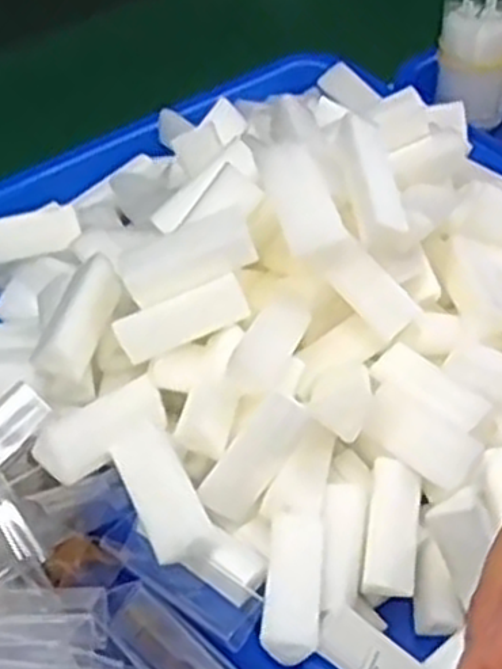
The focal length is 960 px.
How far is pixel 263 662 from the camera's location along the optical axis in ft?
0.962

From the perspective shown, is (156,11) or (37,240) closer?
(37,240)

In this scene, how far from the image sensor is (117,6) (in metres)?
0.935

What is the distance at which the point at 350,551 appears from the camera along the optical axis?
1.020 feet

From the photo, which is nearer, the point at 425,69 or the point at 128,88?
the point at 425,69

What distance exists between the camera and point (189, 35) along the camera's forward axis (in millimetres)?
988

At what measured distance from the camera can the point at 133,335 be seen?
333 millimetres

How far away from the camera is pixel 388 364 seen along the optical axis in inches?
13.66

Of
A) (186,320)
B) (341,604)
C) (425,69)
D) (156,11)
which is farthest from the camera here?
(156,11)

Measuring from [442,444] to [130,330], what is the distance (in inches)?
4.46

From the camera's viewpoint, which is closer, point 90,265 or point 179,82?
point 90,265

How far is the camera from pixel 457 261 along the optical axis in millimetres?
379

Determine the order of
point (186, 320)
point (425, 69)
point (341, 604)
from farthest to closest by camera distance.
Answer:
point (425, 69), point (186, 320), point (341, 604)

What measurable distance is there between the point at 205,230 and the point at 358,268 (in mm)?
57

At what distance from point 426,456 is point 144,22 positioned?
2.388 ft

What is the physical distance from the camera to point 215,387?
314 millimetres

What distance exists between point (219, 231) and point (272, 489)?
3.52 inches

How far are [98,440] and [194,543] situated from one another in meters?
0.048

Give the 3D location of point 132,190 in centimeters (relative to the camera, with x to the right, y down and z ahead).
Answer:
(-5.5, -6.7, 46.6)

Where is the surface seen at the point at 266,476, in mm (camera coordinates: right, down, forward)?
(5, 48, 321)

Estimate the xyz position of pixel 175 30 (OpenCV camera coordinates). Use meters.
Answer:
(-0.070, -0.292, 0.972)

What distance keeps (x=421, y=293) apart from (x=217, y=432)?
107 millimetres

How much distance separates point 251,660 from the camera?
29.4 centimetres
